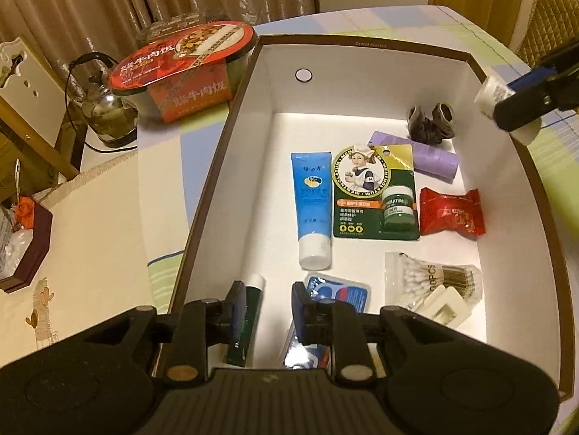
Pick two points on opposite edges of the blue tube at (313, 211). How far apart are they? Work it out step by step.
Actual size ~ 3.3 cm
Edge pixels: (296, 212), (332, 210)
Apparent size = sqrt((332 - 296)**2 + (212 - 210)**2) = 36 px
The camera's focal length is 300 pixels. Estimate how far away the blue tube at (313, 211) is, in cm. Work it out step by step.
Distance = focal length * actual size / apparent size = 300 * 3.3 / 36 = 27.5 cm
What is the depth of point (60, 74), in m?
1.072
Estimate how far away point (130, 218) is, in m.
0.632
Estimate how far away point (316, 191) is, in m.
0.285
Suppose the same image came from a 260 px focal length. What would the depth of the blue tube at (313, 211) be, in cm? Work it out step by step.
Distance = focal length * actual size / apparent size = 260 * 3.3 / 36 = 23.8 cm
